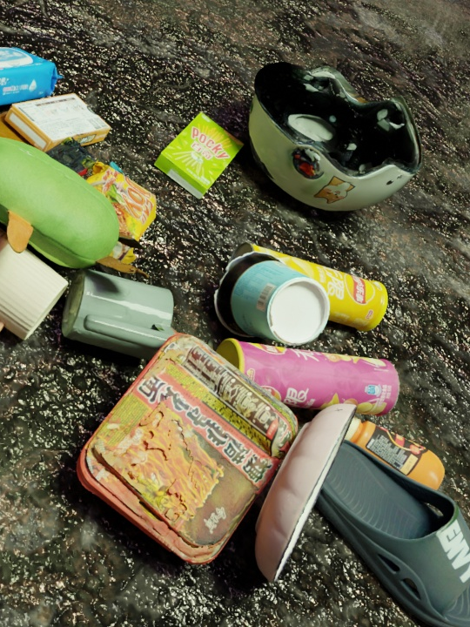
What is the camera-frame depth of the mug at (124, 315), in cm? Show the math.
Edges: (65, 303), (174, 331)
Real span across the view ≈ 12.2 cm
Span in the image = √((174 − 65)² + (331 − 303)²) = 113 px
Focal length ≈ 800 px
Depth = focal length × real span ÷ span in the image = 800 × 12.2 ÷ 113 = 86.4 cm
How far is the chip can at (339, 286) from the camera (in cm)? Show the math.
Edges: (234, 256), (388, 301)
Real span across the view ≈ 21.3 cm
Span in the image = √((388 − 234)² + (301 − 256)²) = 160 px
Depth = focal length × real span ÷ span in the image = 800 × 21.3 ÷ 160 = 106.5 cm
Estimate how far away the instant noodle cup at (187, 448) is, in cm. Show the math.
Edges: (244, 374), (132, 523)
Real span across the view ≈ 18.5 cm
Span in the image = √((244 − 132)² + (523 − 374)²) = 186 px
Depth = focal length × real span ÷ span in the image = 800 × 18.5 ÷ 186 = 79.6 cm
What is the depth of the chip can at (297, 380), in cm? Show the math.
Edges: (219, 354), (399, 379)
Real span across the view ≈ 21.0 cm
Span in the image = √((399 − 219)² + (379 − 354)²) = 182 px
Depth = focal length × real span ÷ span in the image = 800 × 21.0 ÷ 182 = 92.3 cm
